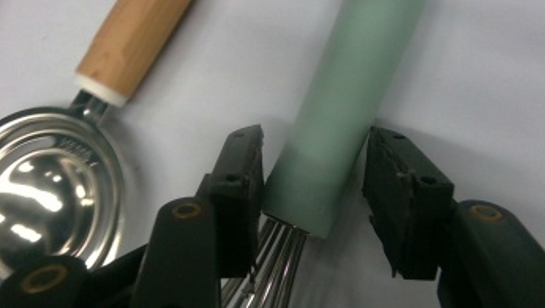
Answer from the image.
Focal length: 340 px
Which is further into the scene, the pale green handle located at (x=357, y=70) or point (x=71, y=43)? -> Point (x=71, y=43).
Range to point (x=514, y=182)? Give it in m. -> 0.109 m.
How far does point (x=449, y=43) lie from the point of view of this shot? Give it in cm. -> 11.8 cm.
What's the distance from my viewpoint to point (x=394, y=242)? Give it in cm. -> 7.9 cm.
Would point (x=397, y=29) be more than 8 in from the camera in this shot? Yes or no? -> No.
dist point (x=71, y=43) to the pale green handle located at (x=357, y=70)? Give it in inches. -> 4.7 in.
